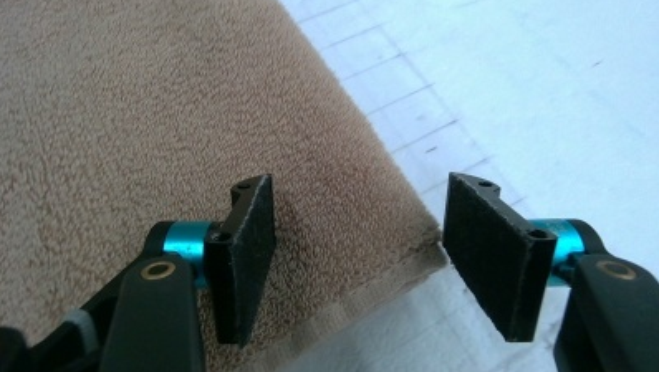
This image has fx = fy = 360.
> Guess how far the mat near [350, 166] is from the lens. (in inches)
5
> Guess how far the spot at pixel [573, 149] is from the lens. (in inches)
5
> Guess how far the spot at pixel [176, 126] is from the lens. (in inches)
5
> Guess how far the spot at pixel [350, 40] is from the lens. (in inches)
6
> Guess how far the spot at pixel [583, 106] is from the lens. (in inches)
6
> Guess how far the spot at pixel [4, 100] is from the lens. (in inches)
5
